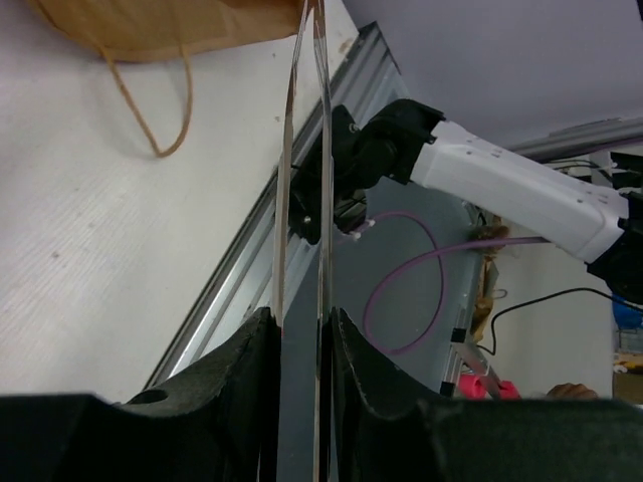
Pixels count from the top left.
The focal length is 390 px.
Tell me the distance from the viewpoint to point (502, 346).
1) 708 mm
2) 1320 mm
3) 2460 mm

3) 2460 mm

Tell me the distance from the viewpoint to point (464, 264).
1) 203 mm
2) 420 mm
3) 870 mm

3) 870 mm

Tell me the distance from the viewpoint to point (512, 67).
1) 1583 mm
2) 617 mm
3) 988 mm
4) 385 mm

2) 617 mm

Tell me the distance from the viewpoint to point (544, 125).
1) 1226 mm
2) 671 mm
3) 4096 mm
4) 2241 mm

2) 671 mm

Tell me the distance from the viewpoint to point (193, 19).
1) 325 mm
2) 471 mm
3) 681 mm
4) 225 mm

1) 325 mm

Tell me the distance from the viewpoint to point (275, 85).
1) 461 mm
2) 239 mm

1) 461 mm

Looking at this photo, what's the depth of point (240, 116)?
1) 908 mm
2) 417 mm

2) 417 mm

